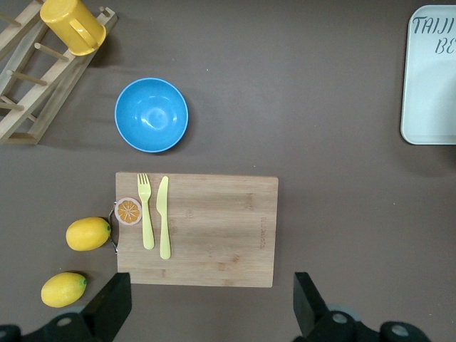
Judged by actual dimensions rather than image size, the smaller of the cutting board at (222,216) and the orange at (127,210) is the orange.
To reach the cutting board at (222,216), the orange at (127,210) would have to move horizontally in the image, toward the right.
